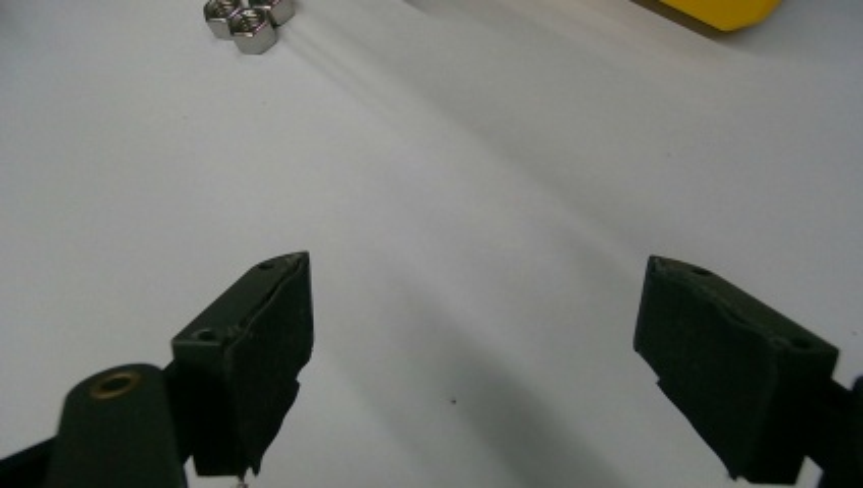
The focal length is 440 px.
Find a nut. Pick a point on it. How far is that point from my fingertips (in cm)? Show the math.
Where the fingertips would meet: pixel (465, 269), depth ≈ 11.2 cm
Nut: pixel (253, 31), depth ≈ 22.8 cm
Ahead = object depth − fingertip depth = 22.8 − 11.2 = 11.6 cm
Right of the fingertips ≈ -10.1 cm
Down from the fingertips ≈ -11.7 cm
Straight-line distance = √(ahead² + right² + down²) = √(11.6² + (-10.1)² + (-11.7)²) = 19.3 cm
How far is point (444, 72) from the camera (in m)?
0.211
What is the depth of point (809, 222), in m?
0.160
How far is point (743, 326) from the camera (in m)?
0.070
